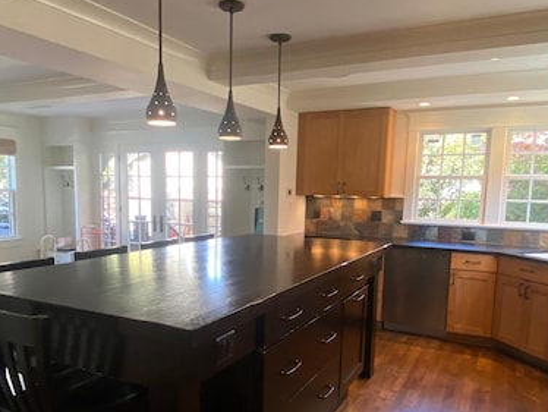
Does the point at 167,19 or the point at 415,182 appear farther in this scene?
the point at 415,182

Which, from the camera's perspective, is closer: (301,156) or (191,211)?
(301,156)

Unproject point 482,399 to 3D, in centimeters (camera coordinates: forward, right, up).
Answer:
(317, 144, -134)

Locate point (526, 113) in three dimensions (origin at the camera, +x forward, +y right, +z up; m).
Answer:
(4.58, 2.37, 0.85)

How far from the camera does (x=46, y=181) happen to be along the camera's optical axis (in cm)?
724

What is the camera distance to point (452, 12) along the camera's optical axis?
109 inches

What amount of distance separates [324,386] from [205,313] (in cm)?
131

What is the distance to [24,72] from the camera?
4314 mm

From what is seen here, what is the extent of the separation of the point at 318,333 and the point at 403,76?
2662 millimetres

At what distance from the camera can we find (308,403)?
2.27 m

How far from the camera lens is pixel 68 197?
7.32 meters

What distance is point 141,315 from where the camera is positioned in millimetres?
1429

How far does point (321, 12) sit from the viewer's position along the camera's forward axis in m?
2.78

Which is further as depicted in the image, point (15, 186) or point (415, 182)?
point (15, 186)

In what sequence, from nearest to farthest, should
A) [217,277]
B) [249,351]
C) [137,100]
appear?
1. [249,351]
2. [217,277]
3. [137,100]

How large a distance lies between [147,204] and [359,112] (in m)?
3.49

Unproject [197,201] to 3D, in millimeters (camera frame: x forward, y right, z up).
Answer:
(6434, -1069, 43)

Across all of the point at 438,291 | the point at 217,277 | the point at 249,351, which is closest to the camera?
the point at 249,351

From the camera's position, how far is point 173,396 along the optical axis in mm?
1333

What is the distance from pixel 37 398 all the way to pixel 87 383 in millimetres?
346

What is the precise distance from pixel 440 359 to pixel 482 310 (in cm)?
67

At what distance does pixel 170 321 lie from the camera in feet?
4.49

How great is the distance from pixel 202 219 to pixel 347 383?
3.91 m
